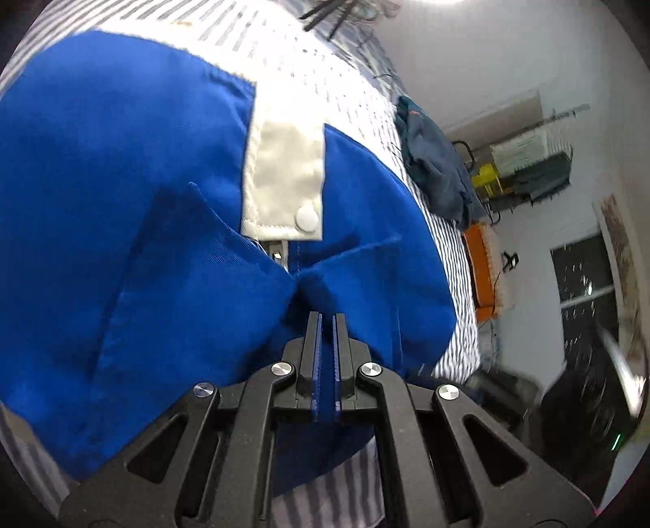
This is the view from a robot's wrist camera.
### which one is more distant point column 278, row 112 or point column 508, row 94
point column 508, row 94

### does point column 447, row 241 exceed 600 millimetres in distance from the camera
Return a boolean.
false

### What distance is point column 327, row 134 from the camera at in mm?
166 millimetres

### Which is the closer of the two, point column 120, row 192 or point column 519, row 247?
point column 120, row 192

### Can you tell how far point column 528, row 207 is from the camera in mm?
2359 millimetres

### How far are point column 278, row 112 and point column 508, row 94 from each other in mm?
2418 millimetres

